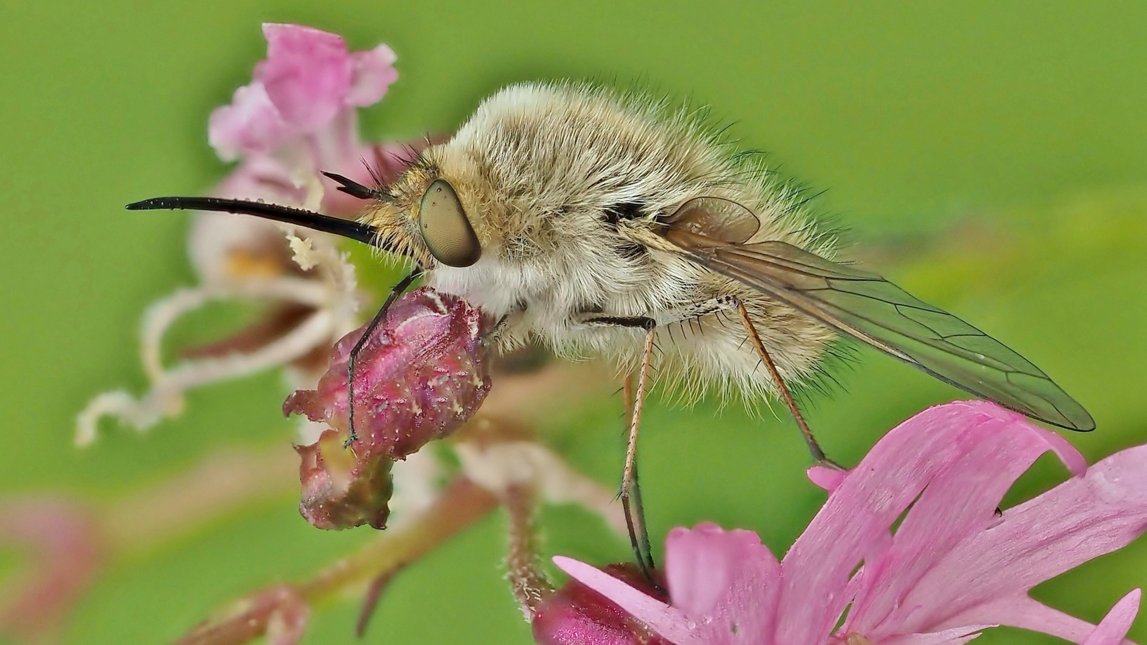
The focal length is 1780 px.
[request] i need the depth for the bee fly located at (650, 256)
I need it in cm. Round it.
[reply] In this image, the depth of the bee fly located at (650, 256) is roughly 3 cm.
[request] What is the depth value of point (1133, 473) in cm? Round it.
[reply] Seen from the camera, point (1133, 473) lies at a depth of 3 cm.
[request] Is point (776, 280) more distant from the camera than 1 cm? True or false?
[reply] true
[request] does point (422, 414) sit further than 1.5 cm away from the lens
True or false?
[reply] true
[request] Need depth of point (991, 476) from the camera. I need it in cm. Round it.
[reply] Looking through the camera, point (991, 476) is about 3 cm away.
